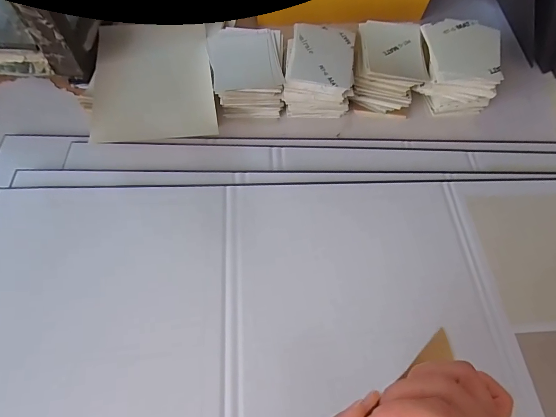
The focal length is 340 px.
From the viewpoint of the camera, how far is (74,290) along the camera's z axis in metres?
0.390

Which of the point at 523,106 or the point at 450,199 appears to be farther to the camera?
the point at 523,106

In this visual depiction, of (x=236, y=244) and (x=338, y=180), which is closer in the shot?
(x=236, y=244)

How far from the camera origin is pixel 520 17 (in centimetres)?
59.9

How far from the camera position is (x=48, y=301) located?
1.208 ft

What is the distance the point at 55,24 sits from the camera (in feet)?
1.367

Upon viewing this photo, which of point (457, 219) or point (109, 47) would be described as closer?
point (457, 219)

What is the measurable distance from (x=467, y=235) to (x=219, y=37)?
429 mm

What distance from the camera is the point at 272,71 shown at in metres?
0.465

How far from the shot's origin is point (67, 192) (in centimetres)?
40.3

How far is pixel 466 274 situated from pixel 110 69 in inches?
21.16

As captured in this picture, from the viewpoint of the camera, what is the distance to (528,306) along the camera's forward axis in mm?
491

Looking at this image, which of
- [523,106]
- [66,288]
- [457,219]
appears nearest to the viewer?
[66,288]

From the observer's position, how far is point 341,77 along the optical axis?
44.5 centimetres

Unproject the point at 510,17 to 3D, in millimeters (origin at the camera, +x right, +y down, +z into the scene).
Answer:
(423, -348, 615)

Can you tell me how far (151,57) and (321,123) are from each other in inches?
10.71

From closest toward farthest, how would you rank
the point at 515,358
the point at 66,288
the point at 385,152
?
the point at 515,358, the point at 66,288, the point at 385,152

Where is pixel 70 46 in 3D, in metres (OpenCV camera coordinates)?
(-0.275, -0.214, 0.447)

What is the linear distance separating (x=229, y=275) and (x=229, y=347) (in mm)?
74

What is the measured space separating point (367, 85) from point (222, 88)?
0.202 metres

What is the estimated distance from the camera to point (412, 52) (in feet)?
1.584

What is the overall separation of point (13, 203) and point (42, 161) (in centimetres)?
6.8

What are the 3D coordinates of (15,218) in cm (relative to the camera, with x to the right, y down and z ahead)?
(-29.5, 1.1, 37.9)
